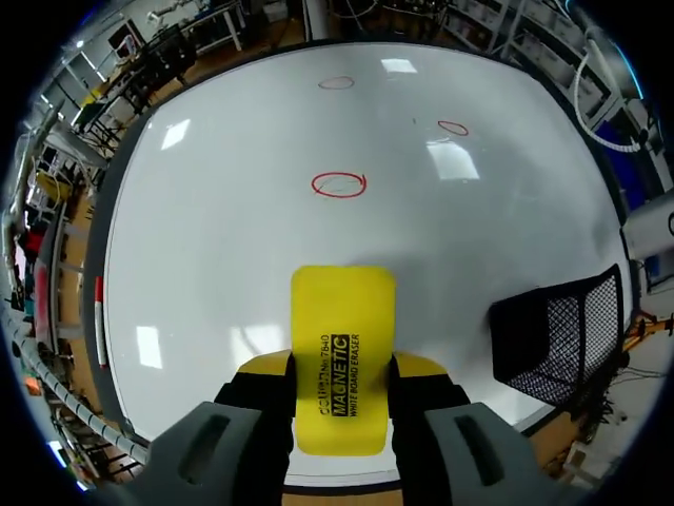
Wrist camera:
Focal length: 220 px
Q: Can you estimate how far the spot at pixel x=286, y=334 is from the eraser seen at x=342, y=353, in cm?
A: 7.8
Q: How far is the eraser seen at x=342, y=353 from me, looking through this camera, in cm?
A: 9.2
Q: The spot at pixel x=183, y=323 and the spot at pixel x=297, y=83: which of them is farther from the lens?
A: spot at pixel x=297, y=83
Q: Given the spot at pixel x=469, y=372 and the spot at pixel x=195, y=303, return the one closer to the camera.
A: spot at pixel x=469, y=372
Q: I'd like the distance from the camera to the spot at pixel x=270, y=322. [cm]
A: 16.0
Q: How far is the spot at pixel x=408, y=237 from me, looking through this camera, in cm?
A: 16.8
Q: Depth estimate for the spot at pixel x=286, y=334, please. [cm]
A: 15.7
